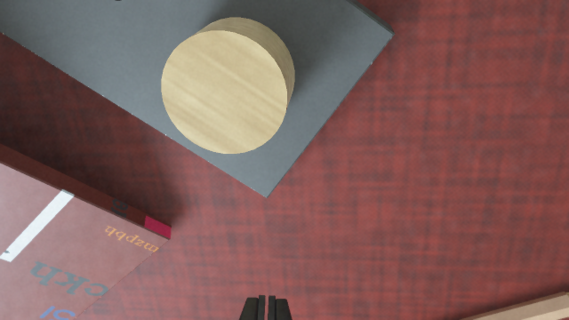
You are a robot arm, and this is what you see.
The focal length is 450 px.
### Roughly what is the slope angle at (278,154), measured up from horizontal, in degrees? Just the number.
0

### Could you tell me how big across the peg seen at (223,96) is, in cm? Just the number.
3.4

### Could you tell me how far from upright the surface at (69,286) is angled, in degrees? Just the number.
69

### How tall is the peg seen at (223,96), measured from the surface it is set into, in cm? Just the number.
2.0

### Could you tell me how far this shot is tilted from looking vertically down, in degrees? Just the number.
28

